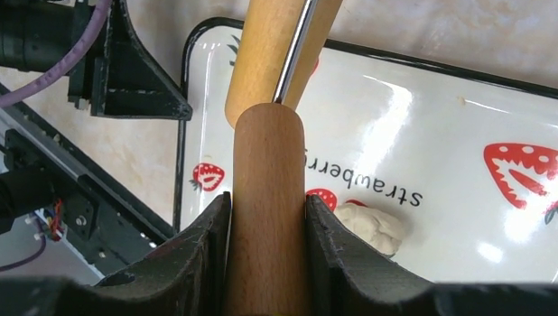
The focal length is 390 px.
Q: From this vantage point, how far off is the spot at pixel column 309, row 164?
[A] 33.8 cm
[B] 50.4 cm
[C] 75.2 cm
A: [A] 33.8 cm
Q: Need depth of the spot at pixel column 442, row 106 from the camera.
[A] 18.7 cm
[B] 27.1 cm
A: [B] 27.1 cm
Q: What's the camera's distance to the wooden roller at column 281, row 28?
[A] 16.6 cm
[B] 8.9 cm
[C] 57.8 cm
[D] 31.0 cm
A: [A] 16.6 cm
